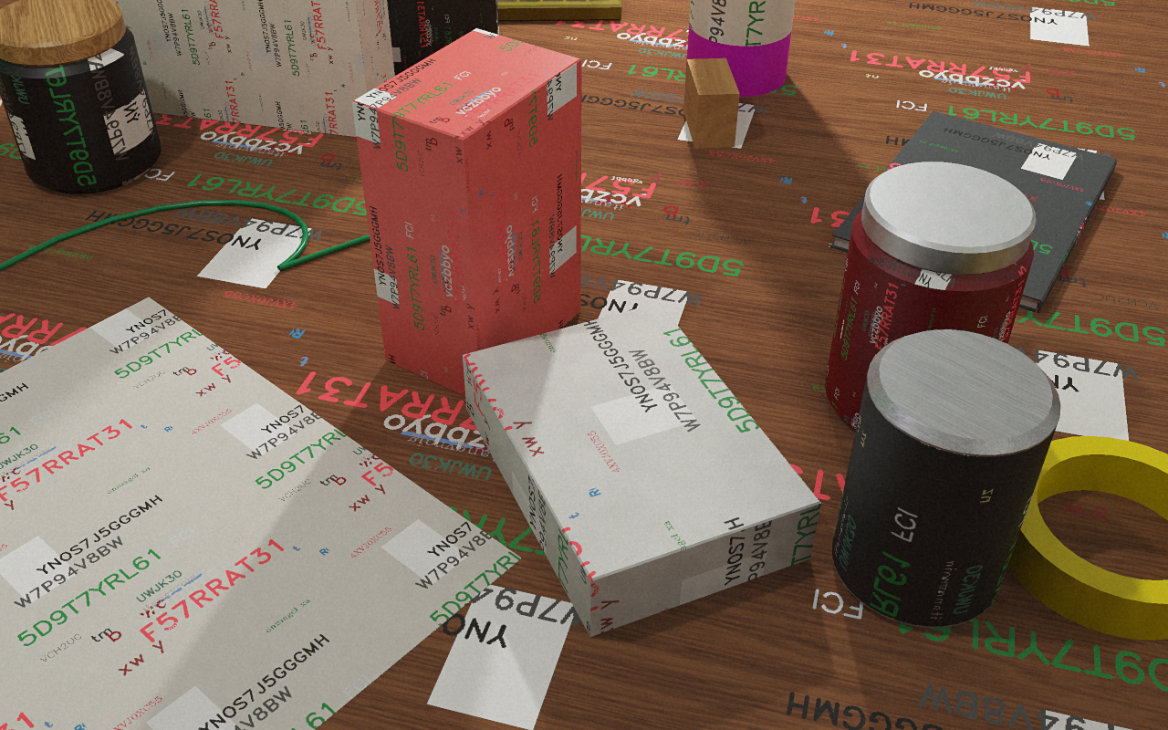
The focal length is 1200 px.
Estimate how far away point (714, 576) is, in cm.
51.8
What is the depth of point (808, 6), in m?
1.010
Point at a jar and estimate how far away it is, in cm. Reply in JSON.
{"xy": [76, 95], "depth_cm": 73.0}
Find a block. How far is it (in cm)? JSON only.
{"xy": [711, 103], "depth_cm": 80.6}
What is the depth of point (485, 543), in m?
0.549
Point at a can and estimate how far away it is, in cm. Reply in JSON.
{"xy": [941, 474], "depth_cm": 45.3}
